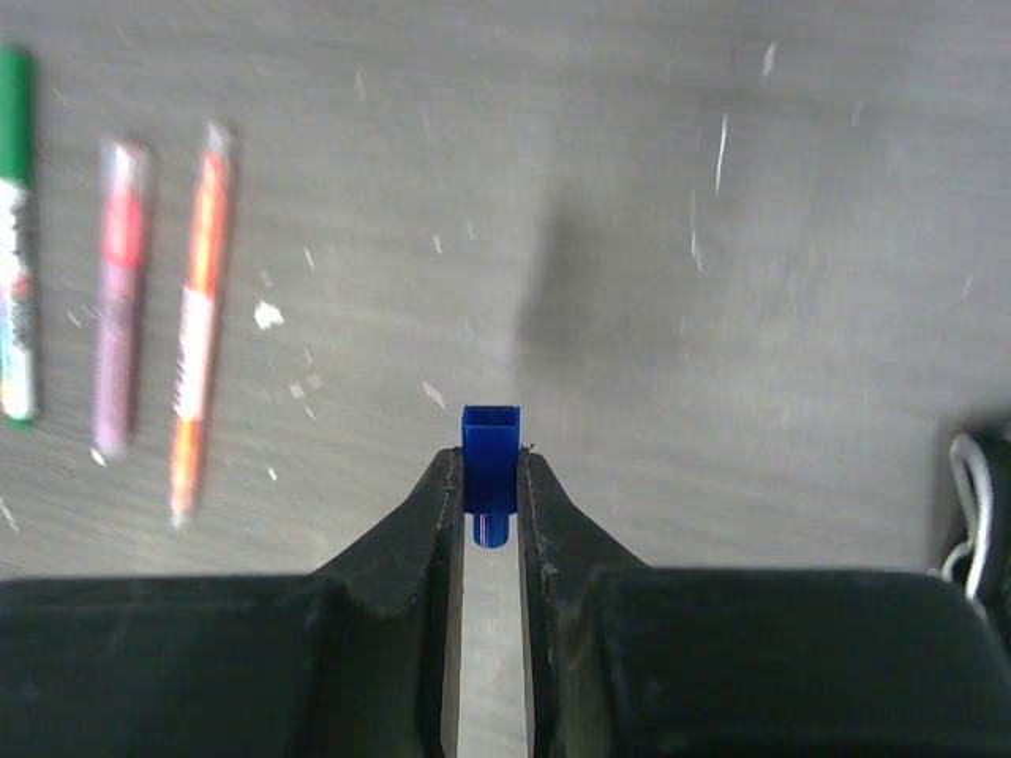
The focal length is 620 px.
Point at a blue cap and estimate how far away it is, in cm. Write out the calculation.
Location: (490, 425)
Edge pixels: (491, 406), (491, 547)
Size in the image = 547 - 406 = 141 px
Actual size ~ 3.4 cm
Distance = focal length * actual size / size in the image = 620 * 3.4 / 141 = 15.0 cm
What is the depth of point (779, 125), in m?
0.163
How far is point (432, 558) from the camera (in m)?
0.084
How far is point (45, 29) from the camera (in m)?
0.197
